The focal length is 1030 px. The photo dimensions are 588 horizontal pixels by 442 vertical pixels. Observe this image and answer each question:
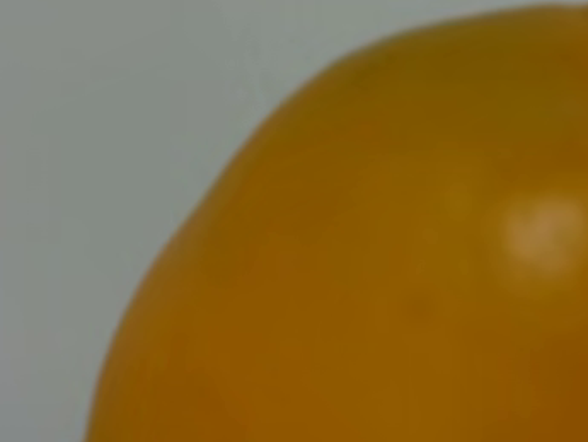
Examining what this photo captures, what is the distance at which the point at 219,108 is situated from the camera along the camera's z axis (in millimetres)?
178

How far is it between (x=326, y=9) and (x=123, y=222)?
0.164 feet

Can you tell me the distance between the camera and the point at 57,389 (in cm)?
17.8

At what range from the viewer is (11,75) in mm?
189

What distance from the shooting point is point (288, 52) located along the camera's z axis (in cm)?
17.6

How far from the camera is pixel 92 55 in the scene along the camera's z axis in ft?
0.608

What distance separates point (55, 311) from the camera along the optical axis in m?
0.180

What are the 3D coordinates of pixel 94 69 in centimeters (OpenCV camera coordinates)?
(-3.4, -2.6, 18.5)

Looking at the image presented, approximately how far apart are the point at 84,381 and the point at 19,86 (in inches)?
2.09

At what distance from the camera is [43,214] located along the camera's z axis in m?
0.184

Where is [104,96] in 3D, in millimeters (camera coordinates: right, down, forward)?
(-32, -22, 184)

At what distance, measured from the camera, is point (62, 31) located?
187 millimetres

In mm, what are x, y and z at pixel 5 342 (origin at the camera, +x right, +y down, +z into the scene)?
(-48, 20, 182)

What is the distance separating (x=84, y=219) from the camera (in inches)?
7.15
